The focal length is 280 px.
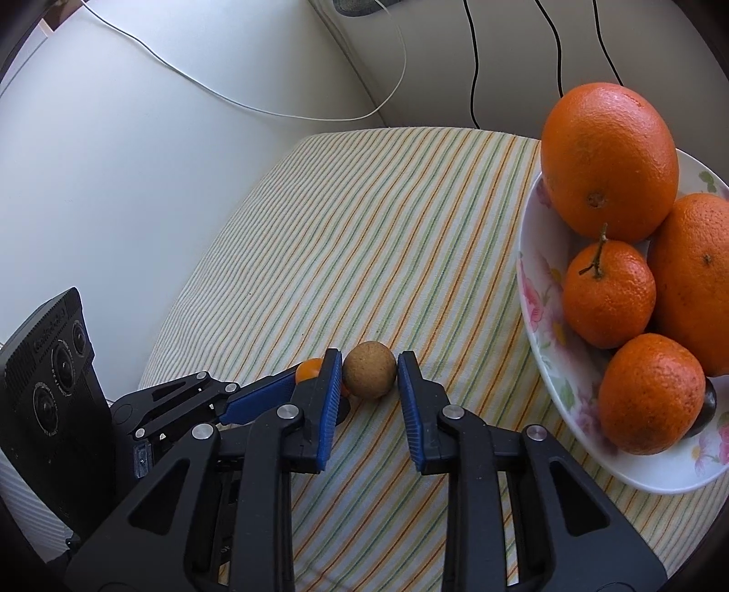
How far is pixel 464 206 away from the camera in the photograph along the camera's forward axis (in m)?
0.158

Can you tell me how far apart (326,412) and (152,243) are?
298 millimetres

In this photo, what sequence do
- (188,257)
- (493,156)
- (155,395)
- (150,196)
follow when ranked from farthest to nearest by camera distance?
(188,257)
(150,196)
(493,156)
(155,395)

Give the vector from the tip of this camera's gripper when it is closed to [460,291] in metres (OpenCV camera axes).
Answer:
(0.047, -0.034, 0.008)

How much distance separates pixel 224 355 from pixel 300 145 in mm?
260

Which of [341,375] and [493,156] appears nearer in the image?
[341,375]

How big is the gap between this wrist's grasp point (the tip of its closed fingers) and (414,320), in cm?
3.3

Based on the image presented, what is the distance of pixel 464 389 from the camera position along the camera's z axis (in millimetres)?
114

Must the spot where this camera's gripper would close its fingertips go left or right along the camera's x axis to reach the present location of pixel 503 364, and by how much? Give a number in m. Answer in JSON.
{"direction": "right", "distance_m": 0.060}

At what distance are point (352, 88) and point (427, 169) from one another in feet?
0.984

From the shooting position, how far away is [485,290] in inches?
5.19

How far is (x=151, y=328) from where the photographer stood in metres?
0.270

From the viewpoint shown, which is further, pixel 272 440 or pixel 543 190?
pixel 543 190

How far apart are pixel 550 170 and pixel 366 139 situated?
0.210 m

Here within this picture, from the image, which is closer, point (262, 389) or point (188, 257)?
point (262, 389)

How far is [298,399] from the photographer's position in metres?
0.088

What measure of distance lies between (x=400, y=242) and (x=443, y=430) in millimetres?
120

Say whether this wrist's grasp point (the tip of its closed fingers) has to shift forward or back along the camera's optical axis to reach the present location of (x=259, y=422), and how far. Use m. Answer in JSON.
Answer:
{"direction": "back", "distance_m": 0.058}

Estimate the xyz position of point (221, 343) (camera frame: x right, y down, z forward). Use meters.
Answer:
(-0.117, 0.045, 0.202)

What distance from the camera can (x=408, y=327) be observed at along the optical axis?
14.1 centimetres

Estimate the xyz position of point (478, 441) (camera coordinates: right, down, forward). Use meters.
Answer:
(0.030, 0.042, 0.063)

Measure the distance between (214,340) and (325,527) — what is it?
0.556 ft

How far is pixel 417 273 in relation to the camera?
0.506 ft

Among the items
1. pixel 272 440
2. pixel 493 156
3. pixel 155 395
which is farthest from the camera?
pixel 493 156

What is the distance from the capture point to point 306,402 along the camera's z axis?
0.282 ft

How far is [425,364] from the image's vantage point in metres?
0.128

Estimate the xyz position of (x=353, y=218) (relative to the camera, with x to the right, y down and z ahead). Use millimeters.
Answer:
(-9, -50, 199)
